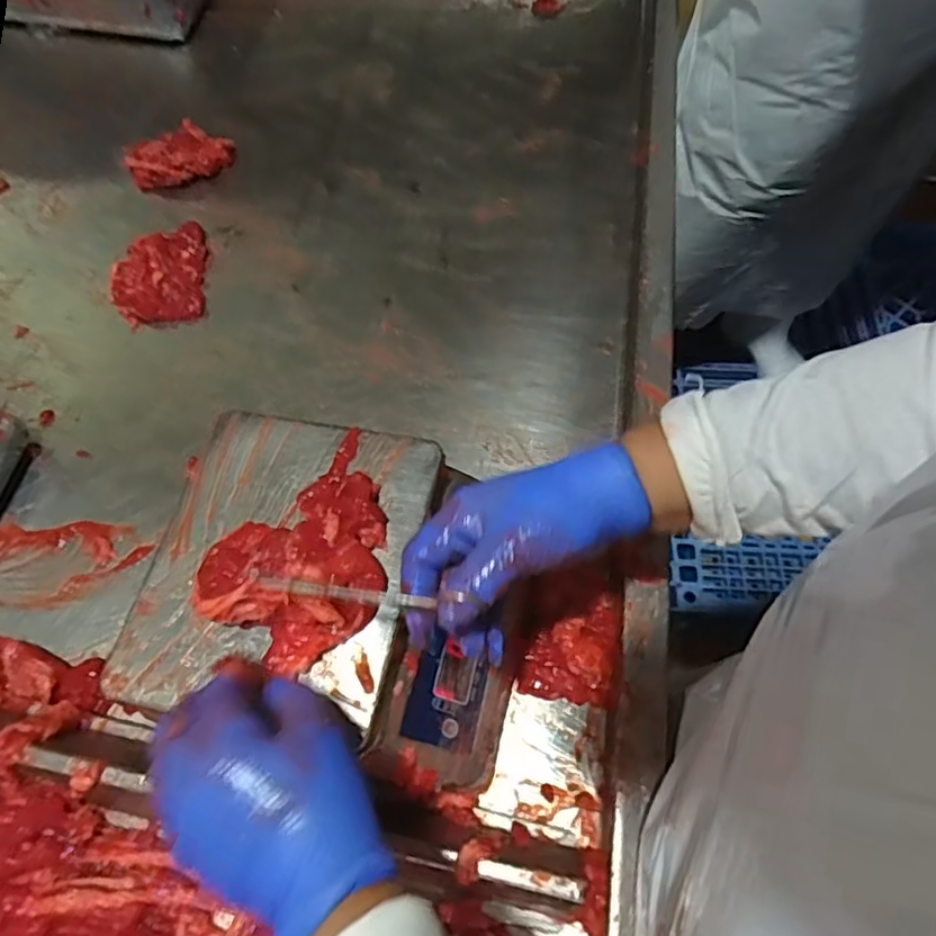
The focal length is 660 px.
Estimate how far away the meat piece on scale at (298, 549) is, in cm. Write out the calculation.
Edges: (207, 619), (373, 479)
True span ≈ 14.7 cm
Span in pixels = sqrt((373 - 207)^2 + (619 - 479)^2) = 217 px
Depth = focal length * true span / span in pixels = 660 * 14.7 / 217 = 44.7 cm
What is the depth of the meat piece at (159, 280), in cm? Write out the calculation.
Edges: (187, 221), (187, 322)
True span ≈ 11.5 cm
Span in pixels = 322 - 221 = 101 px
Depth = focal length * true span / span in pixels = 660 * 11.5 / 101 = 75.1 cm
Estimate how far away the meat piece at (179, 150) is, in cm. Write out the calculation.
Edges: (138, 188), (230, 139)
True span ≈ 13.2 cm
Span in pixels = sqrt((230 - 138)^2 + (188 - 139)^2) = 104 px
Depth = focal length * true span / span in pixels = 660 * 13.2 / 104 = 83.8 cm
